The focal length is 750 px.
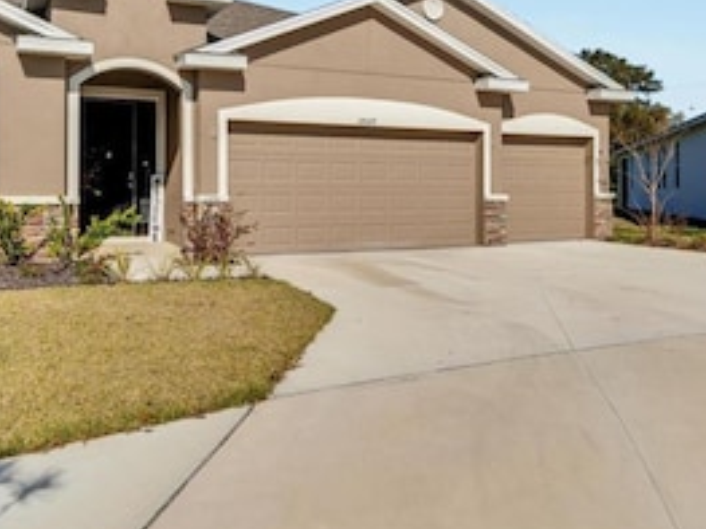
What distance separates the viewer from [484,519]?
3.93 metres

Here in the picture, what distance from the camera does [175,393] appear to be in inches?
224

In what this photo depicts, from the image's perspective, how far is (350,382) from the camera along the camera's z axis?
20.1ft

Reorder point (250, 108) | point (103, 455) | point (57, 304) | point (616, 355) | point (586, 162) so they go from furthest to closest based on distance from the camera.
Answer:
point (586, 162), point (250, 108), point (57, 304), point (616, 355), point (103, 455)

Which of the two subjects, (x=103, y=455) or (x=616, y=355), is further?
(x=616, y=355)

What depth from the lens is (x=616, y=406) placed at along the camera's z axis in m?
5.55

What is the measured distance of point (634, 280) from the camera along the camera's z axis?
11251 millimetres

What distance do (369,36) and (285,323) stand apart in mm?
8458

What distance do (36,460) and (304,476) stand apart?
1580 mm

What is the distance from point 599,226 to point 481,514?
48.2 ft

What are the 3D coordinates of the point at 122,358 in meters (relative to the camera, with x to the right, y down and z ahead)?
(-1.92, 0.74, 6.51)

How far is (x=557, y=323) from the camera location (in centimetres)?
822

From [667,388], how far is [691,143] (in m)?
20.0

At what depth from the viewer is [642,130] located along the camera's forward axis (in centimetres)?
2625

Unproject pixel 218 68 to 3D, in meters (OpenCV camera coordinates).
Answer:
(-2.40, -3.55, 13.17)

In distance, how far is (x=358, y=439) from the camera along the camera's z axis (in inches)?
195

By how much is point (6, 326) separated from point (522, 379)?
4.98 metres

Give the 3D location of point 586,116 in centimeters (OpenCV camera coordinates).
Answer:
(561, -358, 1765)

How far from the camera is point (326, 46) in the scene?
560 inches

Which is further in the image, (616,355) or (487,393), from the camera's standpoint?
(616,355)

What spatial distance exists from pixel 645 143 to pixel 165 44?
15974mm

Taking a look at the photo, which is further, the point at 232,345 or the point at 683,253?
the point at 683,253

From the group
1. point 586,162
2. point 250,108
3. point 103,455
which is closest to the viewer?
point 103,455
